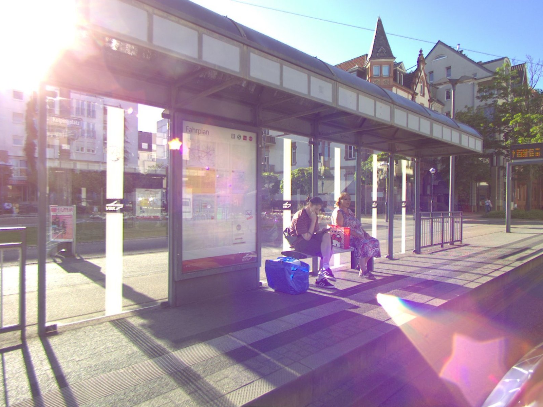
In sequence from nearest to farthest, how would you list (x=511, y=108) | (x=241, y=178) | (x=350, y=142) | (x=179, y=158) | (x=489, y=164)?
1. (x=179, y=158)
2. (x=241, y=178)
3. (x=350, y=142)
4. (x=511, y=108)
5. (x=489, y=164)

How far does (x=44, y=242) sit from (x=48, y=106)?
46.7 inches

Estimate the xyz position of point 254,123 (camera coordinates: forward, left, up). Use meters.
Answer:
(4.71, 0.24, 1.08)

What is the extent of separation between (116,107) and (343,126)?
13.2 feet

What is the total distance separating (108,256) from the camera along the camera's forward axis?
845 cm

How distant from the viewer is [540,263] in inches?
295

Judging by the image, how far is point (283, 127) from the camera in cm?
510

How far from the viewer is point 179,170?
3.79 m

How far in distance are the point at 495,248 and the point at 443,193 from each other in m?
36.5

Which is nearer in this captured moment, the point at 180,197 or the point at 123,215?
the point at 123,215

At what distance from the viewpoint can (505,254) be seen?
7462mm

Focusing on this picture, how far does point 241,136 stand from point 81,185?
2926 centimetres

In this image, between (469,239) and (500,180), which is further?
(500,180)

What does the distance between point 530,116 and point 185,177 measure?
3014cm

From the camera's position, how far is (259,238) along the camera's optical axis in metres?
4.69

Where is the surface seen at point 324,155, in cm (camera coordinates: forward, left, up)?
(3998, -625, 549)

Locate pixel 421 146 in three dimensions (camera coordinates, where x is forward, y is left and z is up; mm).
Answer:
(6982, -3021, 1106)

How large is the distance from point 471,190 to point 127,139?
45.1m

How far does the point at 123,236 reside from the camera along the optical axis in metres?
3.48

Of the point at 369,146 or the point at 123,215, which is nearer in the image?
the point at 123,215

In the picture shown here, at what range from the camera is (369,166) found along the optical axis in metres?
26.7

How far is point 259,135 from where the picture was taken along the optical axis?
4.60 meters

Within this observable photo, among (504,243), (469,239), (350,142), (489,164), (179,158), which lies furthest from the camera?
(489,164)
